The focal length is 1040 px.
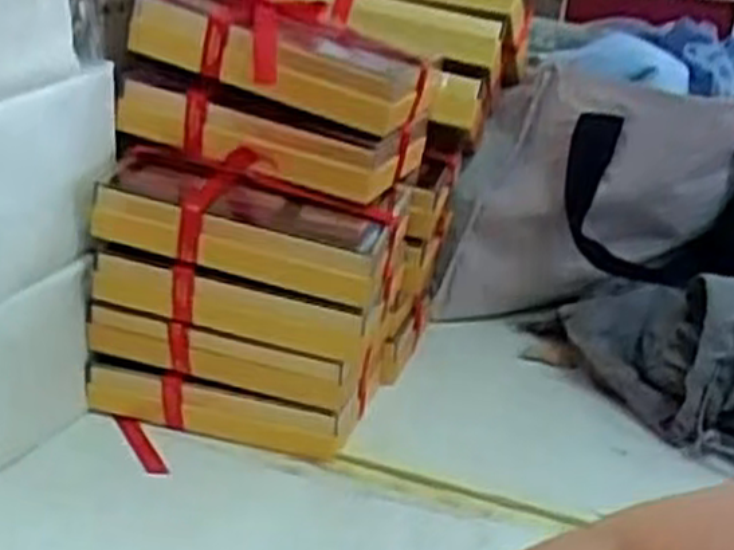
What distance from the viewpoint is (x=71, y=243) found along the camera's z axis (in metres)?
0.611

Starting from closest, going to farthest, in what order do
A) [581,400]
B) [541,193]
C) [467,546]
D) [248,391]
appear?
1. [467,546]
2. [248,391]
3. [581,400]
4. [541,193]

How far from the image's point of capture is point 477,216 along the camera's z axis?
78.9 centimetres

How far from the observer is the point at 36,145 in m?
0.563

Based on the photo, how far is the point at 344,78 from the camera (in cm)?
62.6

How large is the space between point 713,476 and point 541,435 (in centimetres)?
10.4

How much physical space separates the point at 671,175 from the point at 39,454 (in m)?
0.469

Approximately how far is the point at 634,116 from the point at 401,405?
25.6 cm

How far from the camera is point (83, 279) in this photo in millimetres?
628

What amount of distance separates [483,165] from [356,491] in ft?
1.029

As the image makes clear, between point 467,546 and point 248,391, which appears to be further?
point 248,391

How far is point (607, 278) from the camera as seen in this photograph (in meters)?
0.805

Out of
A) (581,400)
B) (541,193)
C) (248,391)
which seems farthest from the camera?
(541,193)

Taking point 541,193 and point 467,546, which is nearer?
point 467,546

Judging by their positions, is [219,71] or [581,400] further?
[581,400]

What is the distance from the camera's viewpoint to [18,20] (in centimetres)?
54.2

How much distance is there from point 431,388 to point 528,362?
0.083 meters

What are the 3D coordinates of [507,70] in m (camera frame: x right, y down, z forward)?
(0.108, -0.158, 0.863)

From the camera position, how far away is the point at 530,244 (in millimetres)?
796

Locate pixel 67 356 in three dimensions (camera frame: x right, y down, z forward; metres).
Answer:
(-0.187, 0.050, 0.636)

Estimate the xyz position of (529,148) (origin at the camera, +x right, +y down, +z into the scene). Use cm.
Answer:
(11.8, -9.1, 80.7)

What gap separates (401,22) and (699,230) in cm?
28.1

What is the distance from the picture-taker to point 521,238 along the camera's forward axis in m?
0.791
